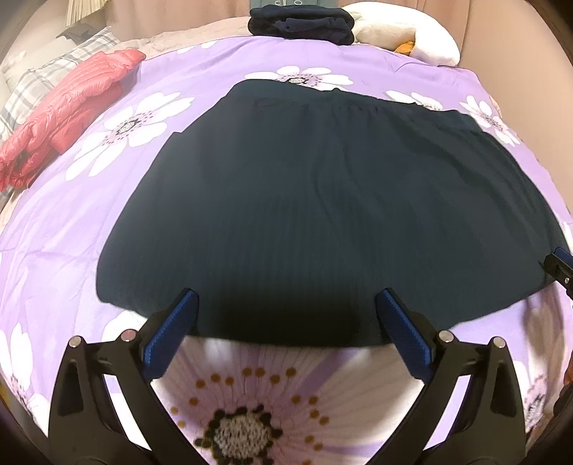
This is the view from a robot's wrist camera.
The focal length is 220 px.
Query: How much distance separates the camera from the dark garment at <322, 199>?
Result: 16.2cm
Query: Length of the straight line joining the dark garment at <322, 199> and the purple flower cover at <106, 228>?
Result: 20.5cm
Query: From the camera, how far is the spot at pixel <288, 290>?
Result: 12.1cm
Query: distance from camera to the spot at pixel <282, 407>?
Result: 9.6cm
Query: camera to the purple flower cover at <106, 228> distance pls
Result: 16.4cm
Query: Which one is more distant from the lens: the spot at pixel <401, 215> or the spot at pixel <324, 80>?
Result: the spot at pixel <324, 80>
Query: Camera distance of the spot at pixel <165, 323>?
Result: 7.5cm
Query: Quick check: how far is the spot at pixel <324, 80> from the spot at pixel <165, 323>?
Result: 47.4cm
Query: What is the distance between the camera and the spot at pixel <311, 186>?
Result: 17.0cm
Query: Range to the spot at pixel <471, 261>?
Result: 12.6cm
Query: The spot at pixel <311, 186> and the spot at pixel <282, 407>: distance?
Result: 15.7cm
